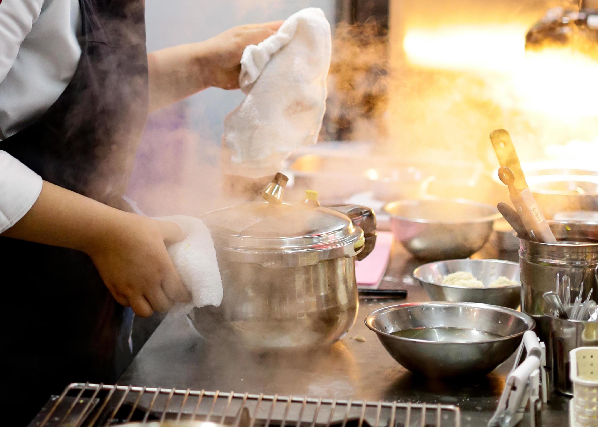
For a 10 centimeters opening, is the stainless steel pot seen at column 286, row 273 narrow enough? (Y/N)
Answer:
N
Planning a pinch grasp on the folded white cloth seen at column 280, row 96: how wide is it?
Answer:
15 centimeters
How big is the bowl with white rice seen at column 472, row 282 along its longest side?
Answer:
19 centimeters
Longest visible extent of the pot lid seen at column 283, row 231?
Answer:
22 centimeters
